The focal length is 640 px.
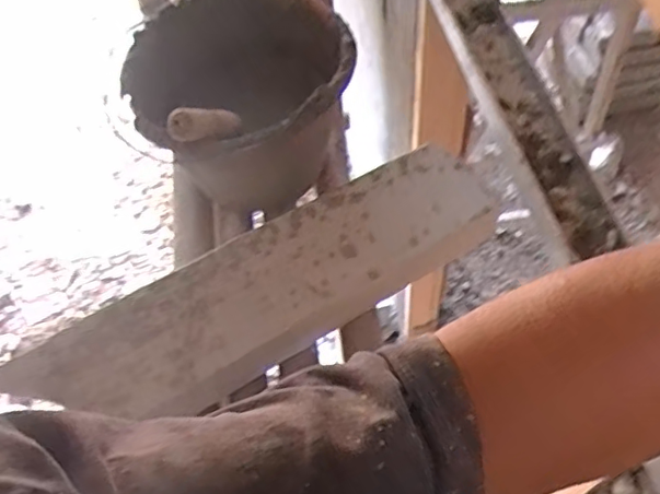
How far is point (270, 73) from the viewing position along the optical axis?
0.954 metres

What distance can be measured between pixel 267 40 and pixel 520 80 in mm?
361

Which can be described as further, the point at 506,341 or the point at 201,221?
the point at 201,221

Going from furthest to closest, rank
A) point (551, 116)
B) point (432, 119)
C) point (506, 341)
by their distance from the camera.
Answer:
point (432, 119) → point (551, 116) → point (506, 341)

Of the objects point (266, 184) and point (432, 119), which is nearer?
point (266, 184)

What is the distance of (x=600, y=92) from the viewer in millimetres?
2153

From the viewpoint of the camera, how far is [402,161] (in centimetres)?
83.5

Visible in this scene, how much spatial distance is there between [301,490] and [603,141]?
8.026ft

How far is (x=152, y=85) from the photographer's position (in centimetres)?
93.4

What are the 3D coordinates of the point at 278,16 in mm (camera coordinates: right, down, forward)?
(-70, -313, 869)

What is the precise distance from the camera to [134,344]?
27.86 inches

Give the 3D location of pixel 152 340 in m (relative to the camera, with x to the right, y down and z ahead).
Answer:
(-0.193, 0.102, 0.710)

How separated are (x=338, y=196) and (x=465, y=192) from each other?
0.161m

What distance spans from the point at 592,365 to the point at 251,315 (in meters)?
0.536

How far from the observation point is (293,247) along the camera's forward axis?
0.767 m

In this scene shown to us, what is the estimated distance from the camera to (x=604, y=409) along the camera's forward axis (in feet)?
0.782

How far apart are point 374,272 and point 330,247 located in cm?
6.3

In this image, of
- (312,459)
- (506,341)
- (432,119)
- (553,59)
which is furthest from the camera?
(553,59)

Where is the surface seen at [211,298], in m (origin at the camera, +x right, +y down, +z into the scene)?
(-0.133, 0.059, 0.731)

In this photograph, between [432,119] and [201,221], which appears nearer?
[201,221]

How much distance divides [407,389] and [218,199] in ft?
2.272

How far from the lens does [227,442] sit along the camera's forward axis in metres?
0.230

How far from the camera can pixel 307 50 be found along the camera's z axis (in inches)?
36.65
